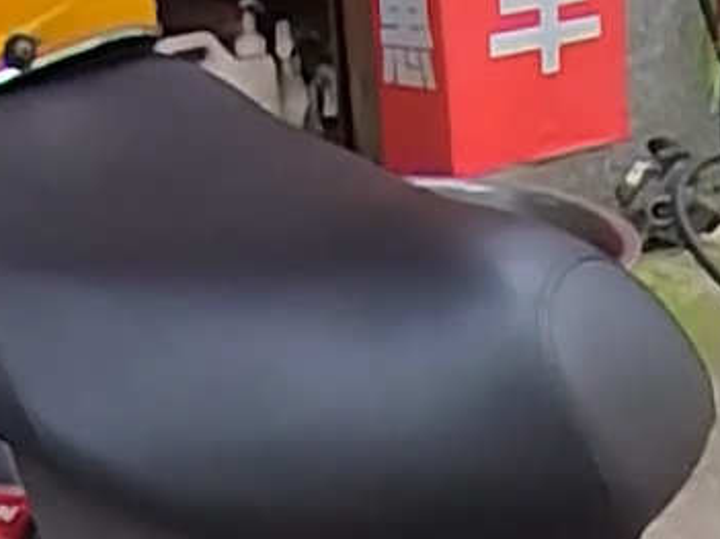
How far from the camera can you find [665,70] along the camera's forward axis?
1638 millimetres

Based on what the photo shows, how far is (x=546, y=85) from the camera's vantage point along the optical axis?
157.4cm

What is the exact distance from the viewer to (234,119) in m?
0.94

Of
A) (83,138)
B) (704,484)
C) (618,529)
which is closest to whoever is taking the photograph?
(618,529)

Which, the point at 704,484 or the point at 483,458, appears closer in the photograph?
the point at 483,458

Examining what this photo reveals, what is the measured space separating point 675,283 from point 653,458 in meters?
0.81

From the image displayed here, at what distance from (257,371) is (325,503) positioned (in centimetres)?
9.1

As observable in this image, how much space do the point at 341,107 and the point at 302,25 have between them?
0.380ft

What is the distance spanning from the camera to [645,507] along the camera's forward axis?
67.2cm

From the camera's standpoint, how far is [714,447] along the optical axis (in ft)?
3.69

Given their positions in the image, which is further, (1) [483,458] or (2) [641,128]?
(2) [641,128]

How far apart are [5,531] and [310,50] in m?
0.95

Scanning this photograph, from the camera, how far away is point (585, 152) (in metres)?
1.57

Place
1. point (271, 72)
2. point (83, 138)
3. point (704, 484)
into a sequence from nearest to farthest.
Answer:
point (83, 138) < point (704, 484) < point (271, 72)

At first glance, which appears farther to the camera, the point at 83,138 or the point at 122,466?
the point at 83,138

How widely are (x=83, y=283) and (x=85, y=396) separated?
0.06m

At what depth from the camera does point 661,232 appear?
1.57 metres

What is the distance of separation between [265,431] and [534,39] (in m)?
0.90

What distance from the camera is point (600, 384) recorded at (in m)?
0.70

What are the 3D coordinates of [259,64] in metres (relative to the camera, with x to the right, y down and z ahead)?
(-0.122, -0.249, 1.607)

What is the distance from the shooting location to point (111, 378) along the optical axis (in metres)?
0.74

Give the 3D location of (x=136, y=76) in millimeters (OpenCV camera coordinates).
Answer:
(-158, -136, 935)

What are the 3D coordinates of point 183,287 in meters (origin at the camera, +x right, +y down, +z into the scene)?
(-0.100, 0.010, 0.755)
